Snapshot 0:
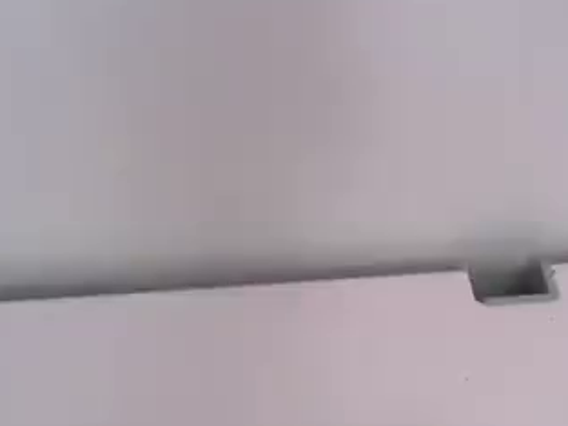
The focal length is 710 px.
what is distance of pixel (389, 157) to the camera Around 447 mm
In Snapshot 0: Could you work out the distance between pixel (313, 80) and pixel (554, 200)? Around 212 mm
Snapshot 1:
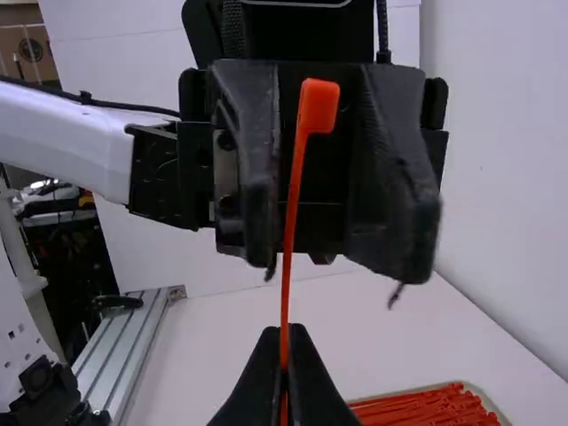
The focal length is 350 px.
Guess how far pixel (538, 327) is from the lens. Around 582 mm
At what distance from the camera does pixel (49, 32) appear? Around 672 mm
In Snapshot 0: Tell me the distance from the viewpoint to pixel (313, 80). Around 398 mm
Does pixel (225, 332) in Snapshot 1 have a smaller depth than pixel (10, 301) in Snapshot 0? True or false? False
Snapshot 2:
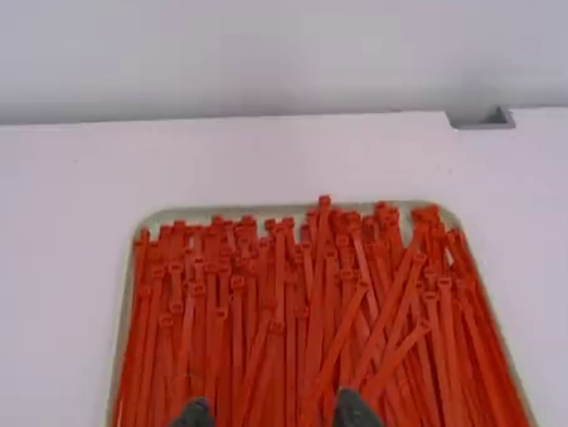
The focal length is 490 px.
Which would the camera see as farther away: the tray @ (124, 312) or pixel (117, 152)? Pixel (117, 152)
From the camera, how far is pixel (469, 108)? Around 536 mm
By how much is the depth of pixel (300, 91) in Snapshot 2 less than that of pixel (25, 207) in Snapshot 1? 1081 mm
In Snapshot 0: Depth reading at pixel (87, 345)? Around 481 mm
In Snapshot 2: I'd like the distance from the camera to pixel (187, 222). Around 395 mm
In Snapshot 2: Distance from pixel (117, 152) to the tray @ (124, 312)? Around 181 mm
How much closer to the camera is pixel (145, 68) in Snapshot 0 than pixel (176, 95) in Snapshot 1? 347 mm
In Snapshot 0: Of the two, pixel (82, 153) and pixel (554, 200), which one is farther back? Pixel (554, 200)
